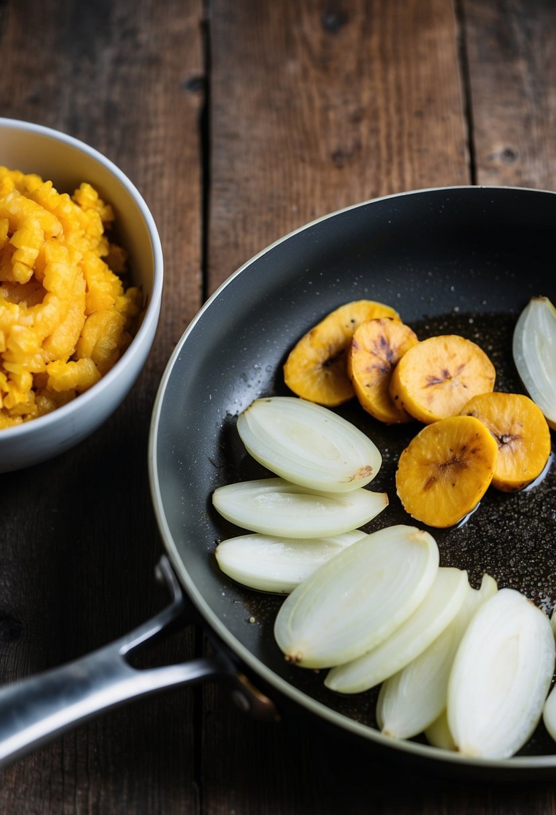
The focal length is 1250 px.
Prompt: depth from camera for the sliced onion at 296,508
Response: 50.7 cm

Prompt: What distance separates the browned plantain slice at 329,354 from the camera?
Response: 54.7 cm

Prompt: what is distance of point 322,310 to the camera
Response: 56.2 cm

